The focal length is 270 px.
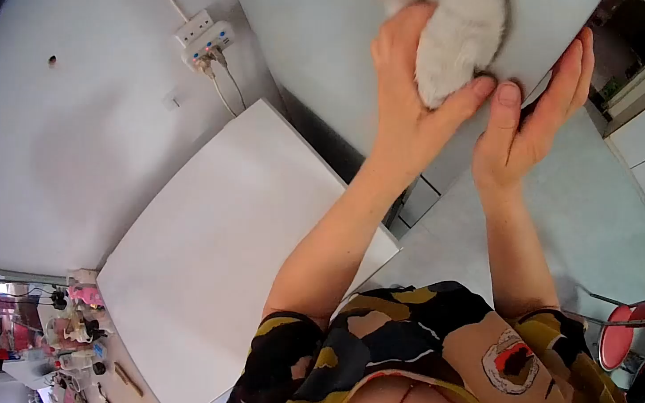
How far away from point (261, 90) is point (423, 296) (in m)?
0.671

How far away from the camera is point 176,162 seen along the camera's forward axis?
2.375ft

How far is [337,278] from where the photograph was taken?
0.290m

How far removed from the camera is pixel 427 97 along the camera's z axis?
179 millimetres

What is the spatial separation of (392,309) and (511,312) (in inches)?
6.73

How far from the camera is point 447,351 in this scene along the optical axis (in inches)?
7.92

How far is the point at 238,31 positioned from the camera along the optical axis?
531 mm

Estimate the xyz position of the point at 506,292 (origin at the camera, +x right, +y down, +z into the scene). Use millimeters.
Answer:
(221, 107, 262)

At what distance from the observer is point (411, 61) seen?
162 mm

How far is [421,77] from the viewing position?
6.55 inches

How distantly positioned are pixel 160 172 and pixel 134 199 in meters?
0.107

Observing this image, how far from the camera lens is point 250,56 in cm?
62.5

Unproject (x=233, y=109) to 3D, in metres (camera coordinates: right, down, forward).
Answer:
(-0.256, -0.262, 0.716)

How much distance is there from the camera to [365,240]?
10.70 inches

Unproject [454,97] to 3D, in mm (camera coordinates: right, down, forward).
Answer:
(91, -77, 168)
